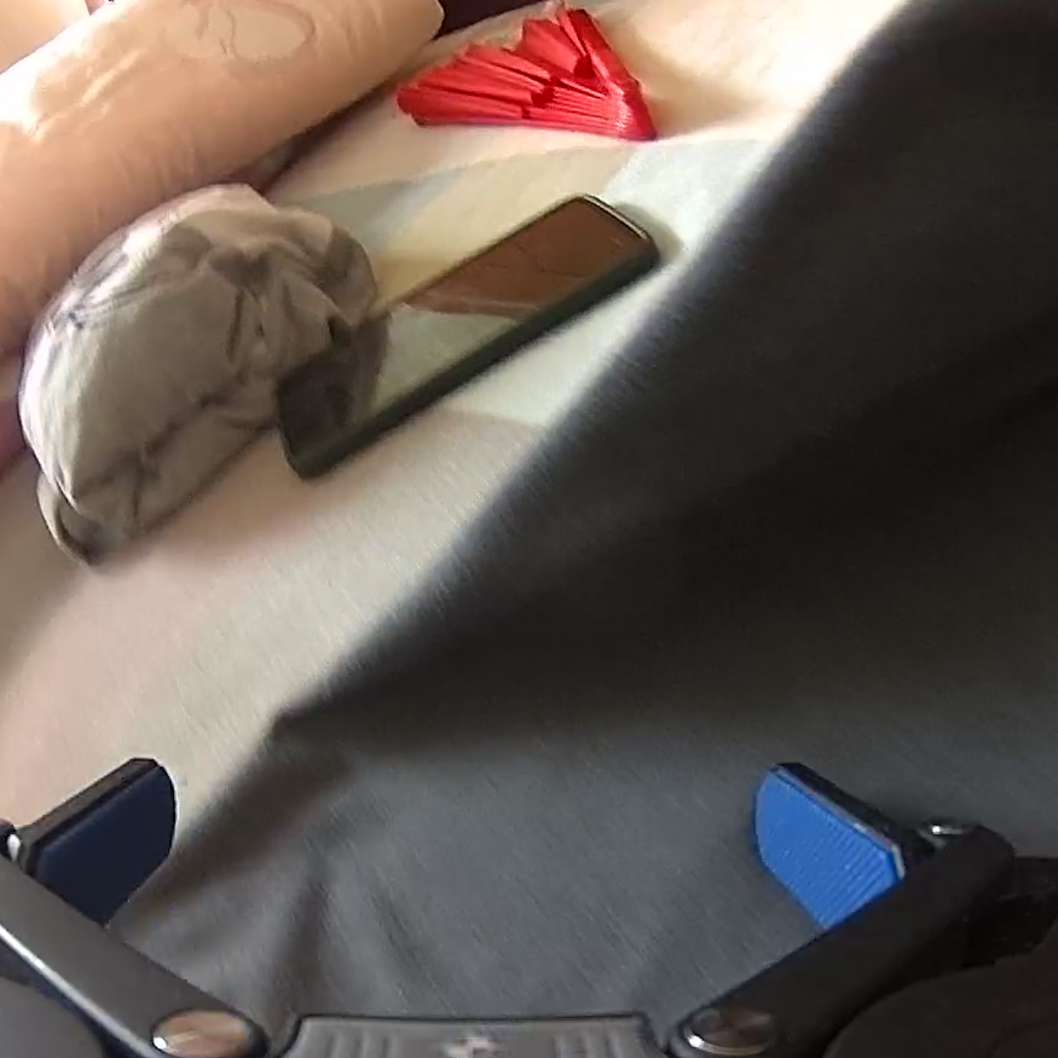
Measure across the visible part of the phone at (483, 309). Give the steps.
Actual size ≈ 16.1 cm
Edge pixels: (282, 435), (628, 220)
Size in the image = √((628 − 282)² + (435 − 220)²) = 407 px
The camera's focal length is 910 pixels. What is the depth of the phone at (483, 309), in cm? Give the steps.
Depth = focal length × actual size ÷ size in the image = 910 × 16.1 ÷ 407 = 36.0 cm
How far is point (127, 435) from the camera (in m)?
0.358
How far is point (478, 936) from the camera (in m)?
0.172
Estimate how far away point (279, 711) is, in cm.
25.1
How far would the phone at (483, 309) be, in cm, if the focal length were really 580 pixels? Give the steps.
Depth = focal length × actual size ÷ size in the image = 580 × 16.1 ÷ 407 = 22.9 cm
